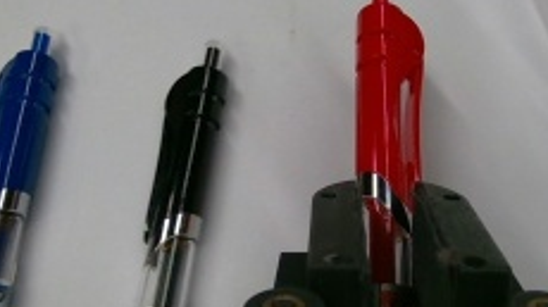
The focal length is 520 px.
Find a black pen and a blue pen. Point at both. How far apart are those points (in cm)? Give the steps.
Black pen: at (184, 155), depth ≈ 13.5 cm
Blue pen: at (5, 151), depth ≈ 13.7 cm
Offset in the image plane ≈ 4.8 cm
Depth offset = 13.7 - 13.5 = 0.2 cm
Total distance = √(offset in the image plane² + depth offset²) = √(4.8² + 0.2²) = 4.8 cm
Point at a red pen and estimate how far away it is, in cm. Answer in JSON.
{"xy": [384, 91], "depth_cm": 10.2}
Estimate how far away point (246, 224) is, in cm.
13.6
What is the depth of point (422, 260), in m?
0.085
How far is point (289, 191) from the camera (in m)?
0.139
